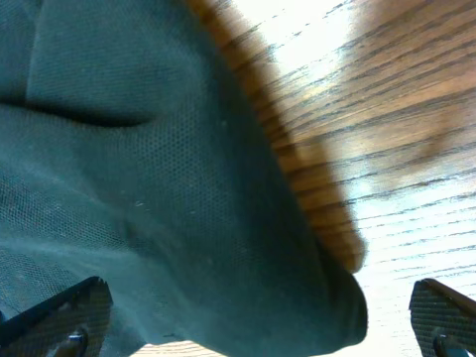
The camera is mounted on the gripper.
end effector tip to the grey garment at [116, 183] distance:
6 centimeters.
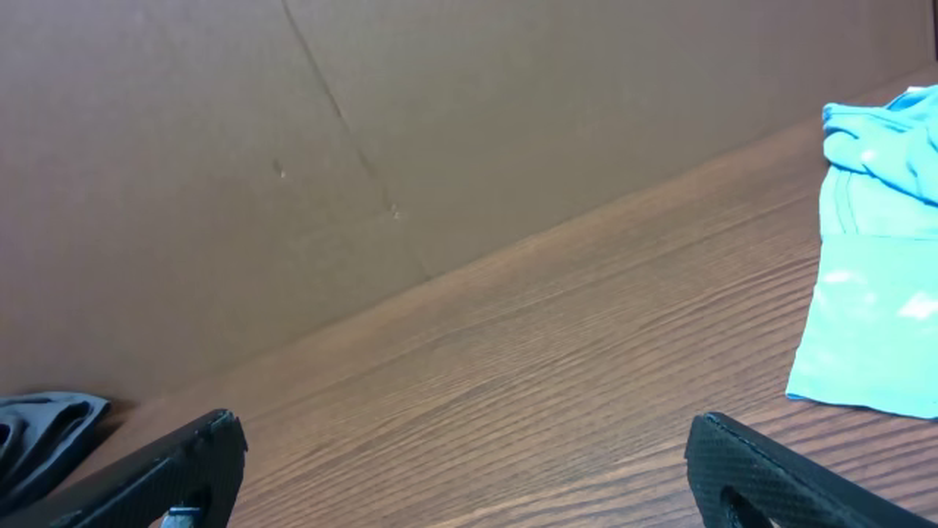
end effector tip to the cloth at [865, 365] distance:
29 centimeters.
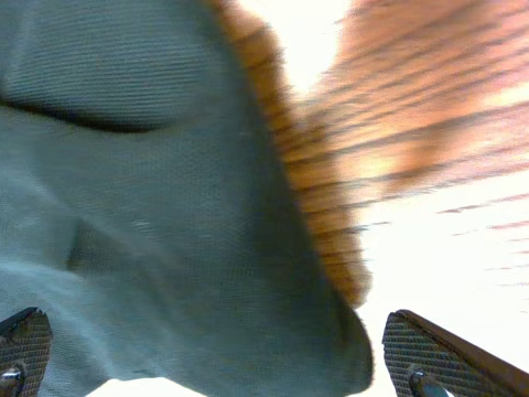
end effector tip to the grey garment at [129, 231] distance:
5 centimeters.
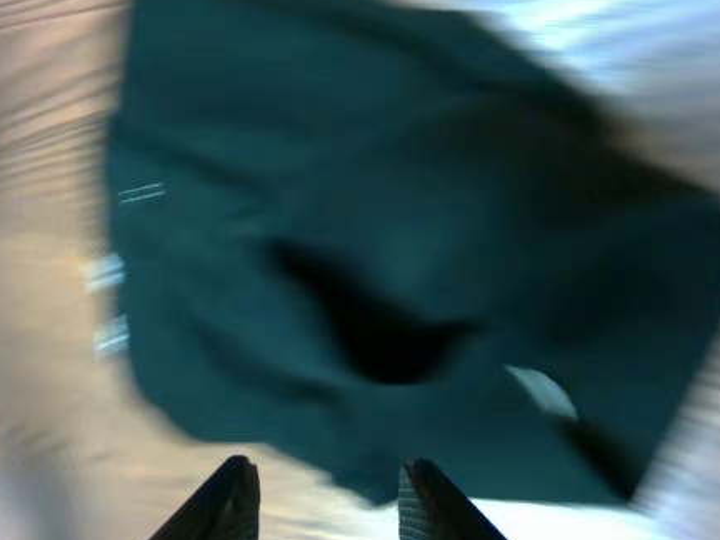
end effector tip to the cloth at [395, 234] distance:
15 centimeters.
